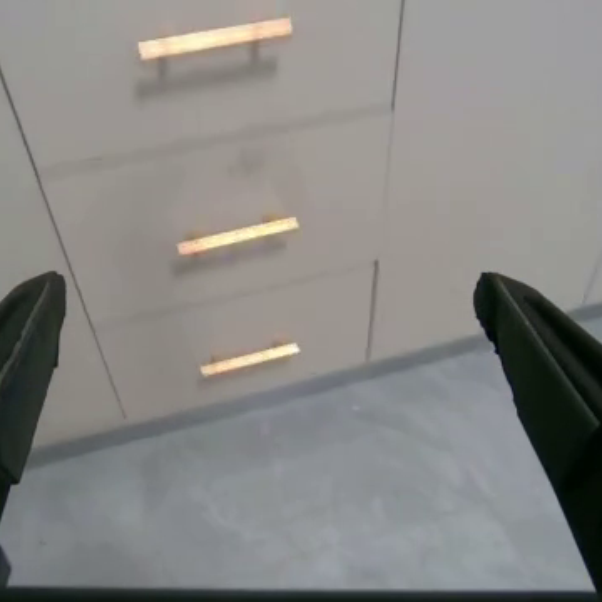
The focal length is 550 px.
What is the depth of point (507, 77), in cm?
68.5
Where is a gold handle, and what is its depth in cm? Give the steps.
Location: (241, 34)
Endpoints: (139, 52), (292, 26)
Span in the image = sqrt((292 - 139)^2 + (52 - 26)^2) = 155 px
Physical span: about 15.7 cm
Depth = focal length * physical span / span in the image = 550 * 15.7 / 155 = 55.7 cm
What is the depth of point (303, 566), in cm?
76.5
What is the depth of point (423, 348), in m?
1.034
